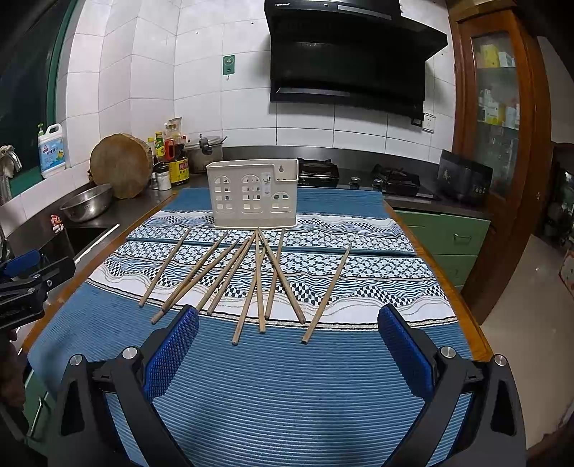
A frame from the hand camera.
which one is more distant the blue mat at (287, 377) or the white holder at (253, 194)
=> The white holder is more distant.
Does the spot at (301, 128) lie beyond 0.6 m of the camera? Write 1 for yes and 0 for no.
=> 1
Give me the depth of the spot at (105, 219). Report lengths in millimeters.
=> About 615 mm from the camera.
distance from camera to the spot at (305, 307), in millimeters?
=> Depth: 291 mm.
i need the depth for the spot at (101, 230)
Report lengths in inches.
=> Around 21.0 in.
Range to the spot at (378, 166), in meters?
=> Estimated at 1.039 m.
